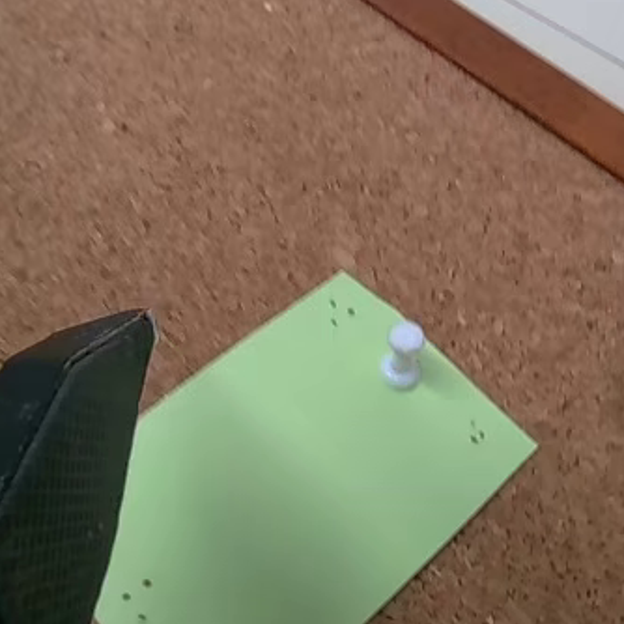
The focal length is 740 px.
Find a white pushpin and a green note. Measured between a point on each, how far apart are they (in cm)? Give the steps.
White pushpin: at (408, 339), depth ≈ 13.5 cm
Green note: at (296, 484), depth ≈ 12.7 cm
Offset across the image ≈ 3.2 cm
Depth offset = 13.5 - 12.7 = 0.8 cm
Distance = sqrt(offset across the image^2 + depth offset^2) = sqrt(3.2^2 + 0.8^2) = 3.3 cm
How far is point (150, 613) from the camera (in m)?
0.115
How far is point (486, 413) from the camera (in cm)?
13.6
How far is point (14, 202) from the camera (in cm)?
16.1
